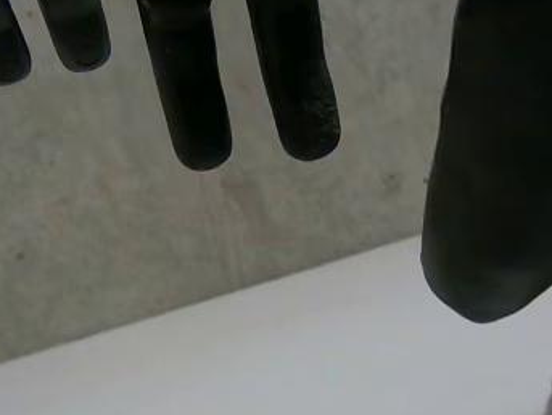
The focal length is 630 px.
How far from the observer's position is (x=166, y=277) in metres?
0.67

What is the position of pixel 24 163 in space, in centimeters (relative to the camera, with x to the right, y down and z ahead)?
(-24.5, -4.3, 61.7)

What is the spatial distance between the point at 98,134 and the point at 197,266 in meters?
0.17

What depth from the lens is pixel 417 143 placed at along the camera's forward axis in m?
0.77

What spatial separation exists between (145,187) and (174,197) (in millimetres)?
32

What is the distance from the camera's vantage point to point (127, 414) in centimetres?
46.6

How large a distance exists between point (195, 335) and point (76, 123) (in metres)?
0.24

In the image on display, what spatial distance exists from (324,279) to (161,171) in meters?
0.21

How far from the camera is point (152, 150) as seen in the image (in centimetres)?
65.8

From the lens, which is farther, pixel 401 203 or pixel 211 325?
pixel 401 203

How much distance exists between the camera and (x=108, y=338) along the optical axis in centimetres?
62.3

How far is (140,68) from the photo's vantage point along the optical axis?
2.127 ft

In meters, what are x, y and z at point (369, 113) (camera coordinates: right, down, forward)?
(0.108, -0.108, 0.740)

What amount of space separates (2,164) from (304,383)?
14.23 inches

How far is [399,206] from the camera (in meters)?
0.76

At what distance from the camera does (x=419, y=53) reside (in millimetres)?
756

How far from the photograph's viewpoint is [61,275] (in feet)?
2.09

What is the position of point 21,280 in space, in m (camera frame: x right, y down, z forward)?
(-0.254, 0.073, 0.623)

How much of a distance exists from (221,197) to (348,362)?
0.26 meters
